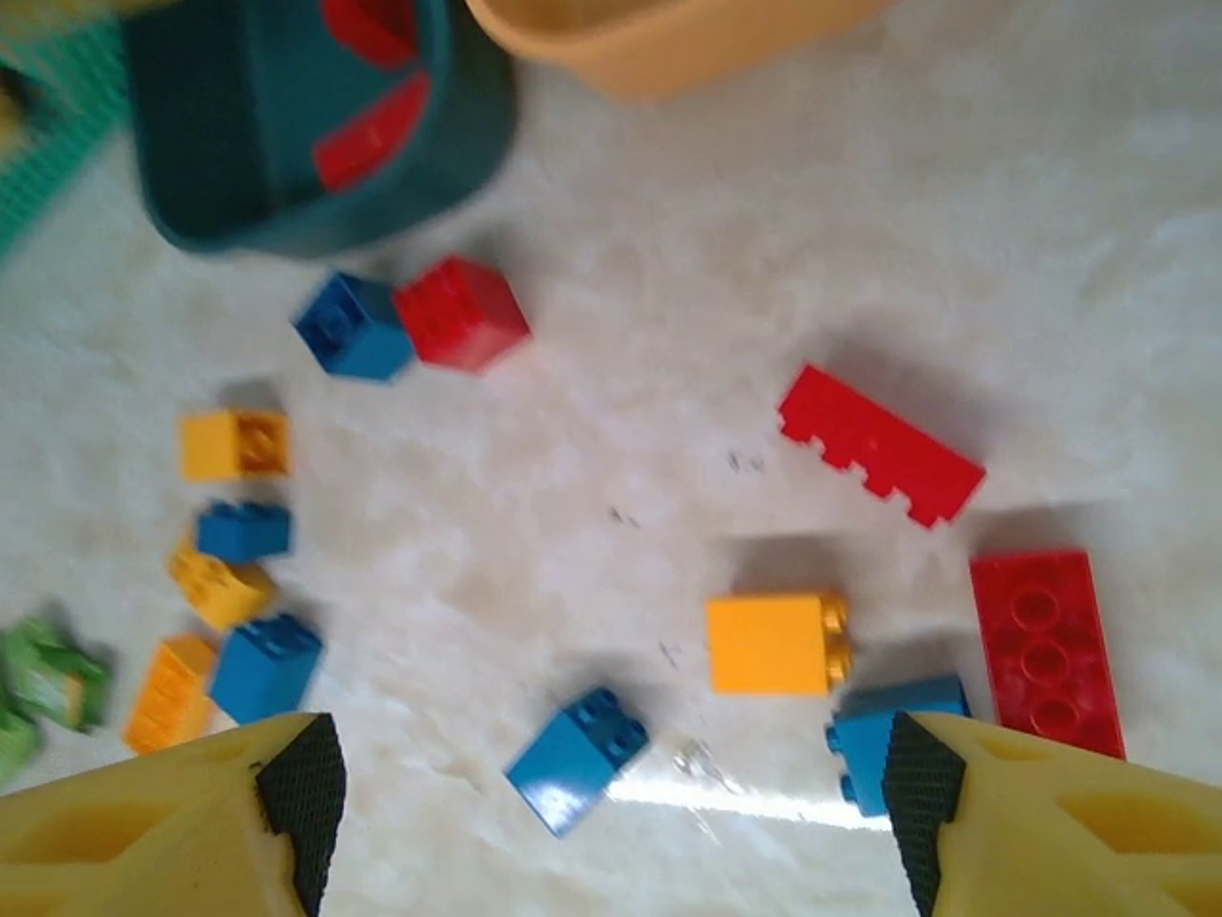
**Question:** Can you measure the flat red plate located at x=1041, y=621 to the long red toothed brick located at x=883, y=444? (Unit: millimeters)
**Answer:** 69 millimeters

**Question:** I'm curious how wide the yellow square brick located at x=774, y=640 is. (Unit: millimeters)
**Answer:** 33 millimeters

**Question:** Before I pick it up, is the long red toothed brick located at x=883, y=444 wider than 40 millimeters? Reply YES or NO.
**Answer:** NO

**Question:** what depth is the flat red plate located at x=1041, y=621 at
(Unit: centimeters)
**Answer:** 22.0 centimeters

